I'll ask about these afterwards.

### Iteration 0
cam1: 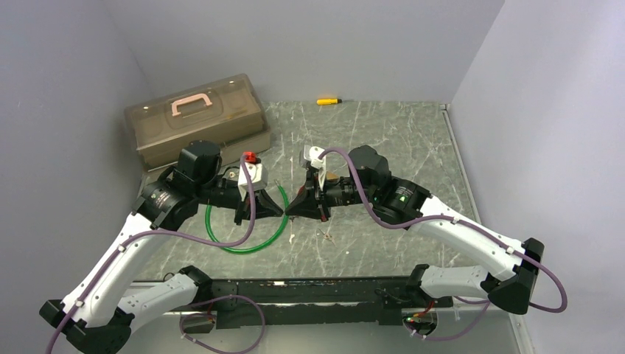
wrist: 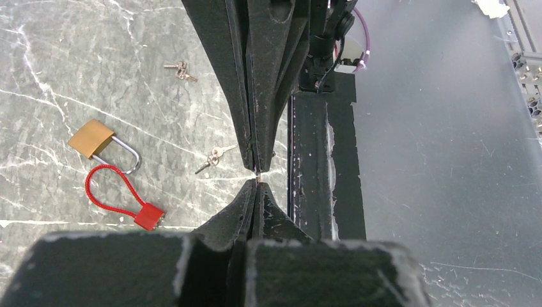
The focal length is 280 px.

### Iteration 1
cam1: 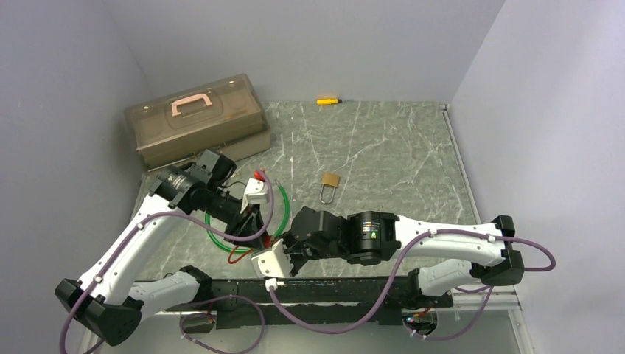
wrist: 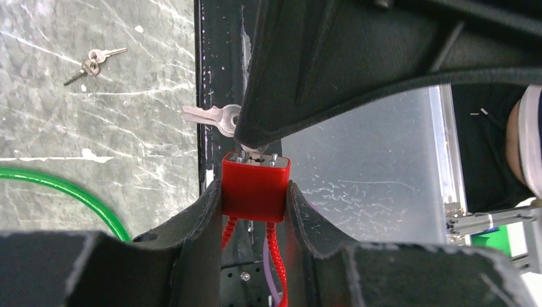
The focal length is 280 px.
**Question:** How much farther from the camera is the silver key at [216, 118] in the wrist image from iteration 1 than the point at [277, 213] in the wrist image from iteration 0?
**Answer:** 5.1 centimeters.

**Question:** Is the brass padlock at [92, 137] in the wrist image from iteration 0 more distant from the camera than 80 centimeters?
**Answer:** No.

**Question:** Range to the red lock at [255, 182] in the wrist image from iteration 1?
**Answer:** 13.2 centimeters.

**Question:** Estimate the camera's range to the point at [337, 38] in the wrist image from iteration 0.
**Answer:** 47.0 centimeters.

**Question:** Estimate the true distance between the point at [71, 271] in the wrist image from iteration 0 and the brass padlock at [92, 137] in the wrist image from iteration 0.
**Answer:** 48.8 centimeters.

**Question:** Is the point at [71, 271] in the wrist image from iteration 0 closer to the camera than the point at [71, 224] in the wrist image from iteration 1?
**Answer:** Yes.

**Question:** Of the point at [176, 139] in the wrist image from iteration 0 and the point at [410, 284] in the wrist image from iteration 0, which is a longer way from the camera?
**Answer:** The point at [176, 139] in the wrist image from iteration 0.

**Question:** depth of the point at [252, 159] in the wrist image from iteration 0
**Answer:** 13.8 centimeters.

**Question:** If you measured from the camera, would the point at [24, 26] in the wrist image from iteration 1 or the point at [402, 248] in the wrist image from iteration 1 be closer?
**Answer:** The point at [402, 248] in the wrist image from iteration 1.

